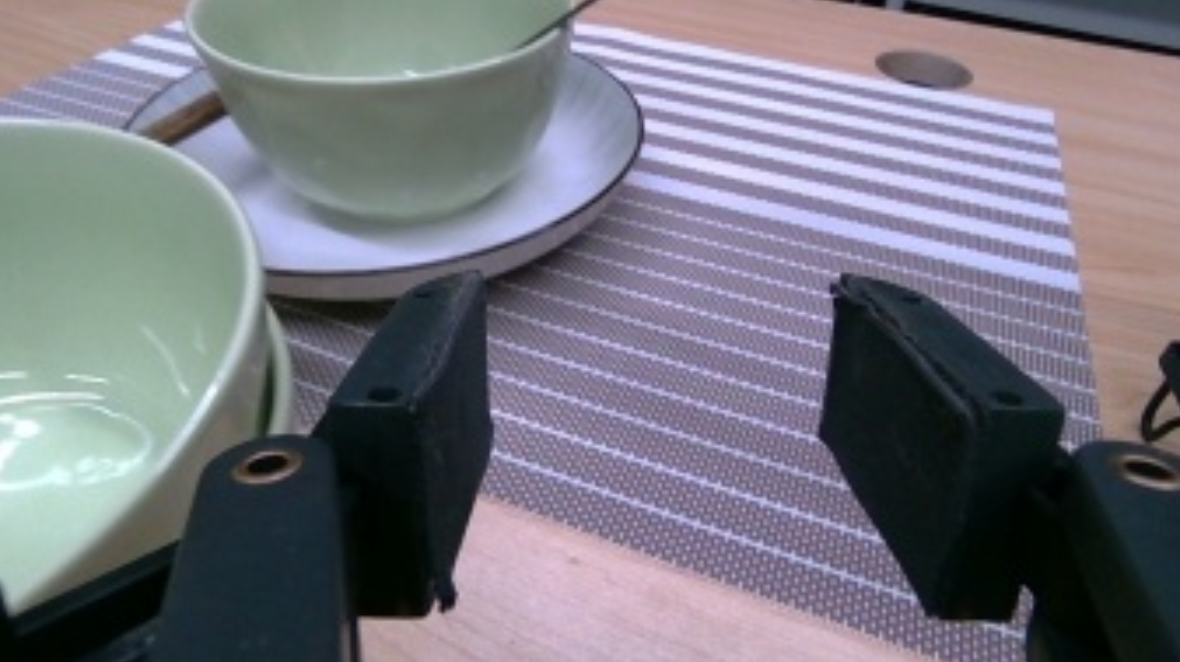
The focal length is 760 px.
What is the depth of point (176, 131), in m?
0.250
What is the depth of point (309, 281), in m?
0.204
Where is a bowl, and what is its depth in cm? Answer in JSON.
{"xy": [432, 15], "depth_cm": 29.5}
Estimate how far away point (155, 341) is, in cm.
15.5
